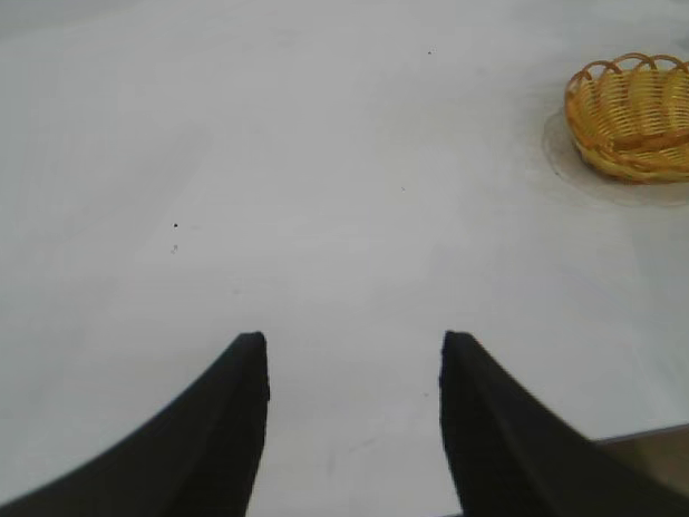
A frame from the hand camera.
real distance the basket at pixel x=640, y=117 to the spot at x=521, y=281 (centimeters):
16.8
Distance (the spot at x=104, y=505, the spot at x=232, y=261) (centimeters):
32.8
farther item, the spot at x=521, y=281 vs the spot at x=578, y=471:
spot at x=521, y=281
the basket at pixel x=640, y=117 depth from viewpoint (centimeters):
42.7
